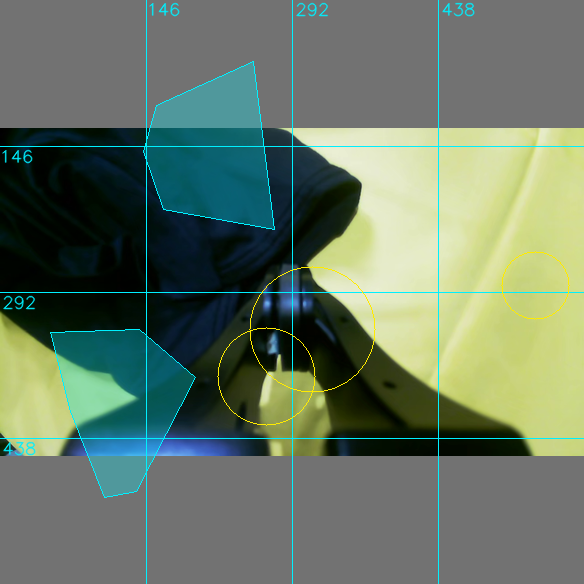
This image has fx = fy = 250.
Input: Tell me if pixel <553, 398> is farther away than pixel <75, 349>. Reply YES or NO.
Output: YES.
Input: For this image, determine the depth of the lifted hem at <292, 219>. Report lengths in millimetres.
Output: It's 142 millimetres away.
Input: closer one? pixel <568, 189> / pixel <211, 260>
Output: Pixel <211, 260> is closest.
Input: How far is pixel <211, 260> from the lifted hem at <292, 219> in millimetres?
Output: Straight line: 51 millimetres.
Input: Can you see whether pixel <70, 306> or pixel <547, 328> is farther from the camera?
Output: I think pixel <547, 328>.
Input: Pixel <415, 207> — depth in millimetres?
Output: Pixel <415, 207> sits about 189 millimetres away.
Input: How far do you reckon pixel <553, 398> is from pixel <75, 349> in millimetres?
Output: Around 348 millimetres.
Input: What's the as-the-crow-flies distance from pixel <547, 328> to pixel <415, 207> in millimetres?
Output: roughly 144 millimetres
